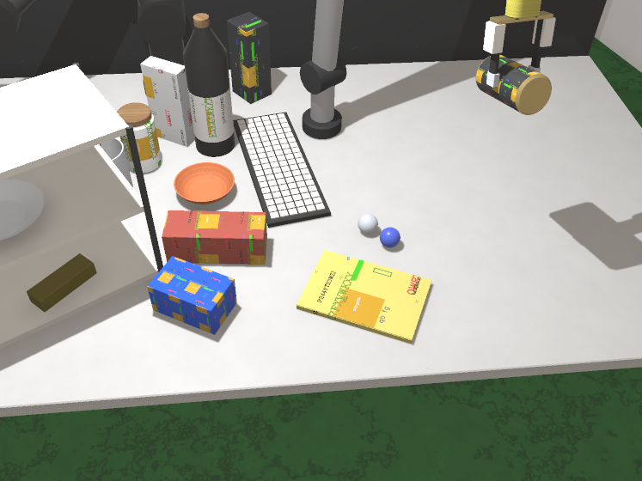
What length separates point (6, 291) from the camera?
3.925 feet

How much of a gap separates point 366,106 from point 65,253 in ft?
2.573

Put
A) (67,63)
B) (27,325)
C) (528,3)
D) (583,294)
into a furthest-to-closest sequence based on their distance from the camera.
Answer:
(67,63)
(583,294)
(27,325)
(528,3)

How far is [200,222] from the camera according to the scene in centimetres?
124.5

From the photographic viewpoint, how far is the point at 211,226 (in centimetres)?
123.8

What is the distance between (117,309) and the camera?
3.898 ft

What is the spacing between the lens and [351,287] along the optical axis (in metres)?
1.220

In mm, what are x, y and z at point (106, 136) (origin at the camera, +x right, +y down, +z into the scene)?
(-319, -154, 996)

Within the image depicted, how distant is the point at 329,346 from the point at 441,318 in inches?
8.18

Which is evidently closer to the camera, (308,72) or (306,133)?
(308,72)

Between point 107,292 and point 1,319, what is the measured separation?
18.0 centimetres

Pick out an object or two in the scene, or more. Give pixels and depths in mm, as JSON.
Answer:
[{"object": "plate", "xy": [4, 210], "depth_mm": 1104}, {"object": "box", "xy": [168, 100], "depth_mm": 1437}]

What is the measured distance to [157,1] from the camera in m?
1.464

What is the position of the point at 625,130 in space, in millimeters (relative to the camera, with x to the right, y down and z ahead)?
(718, -261, 1590)

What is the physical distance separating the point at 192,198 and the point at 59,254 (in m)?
0.282

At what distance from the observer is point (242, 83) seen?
1614 mm

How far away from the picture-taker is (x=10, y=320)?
1152 millimetres

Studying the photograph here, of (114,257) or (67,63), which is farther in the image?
(67,63)
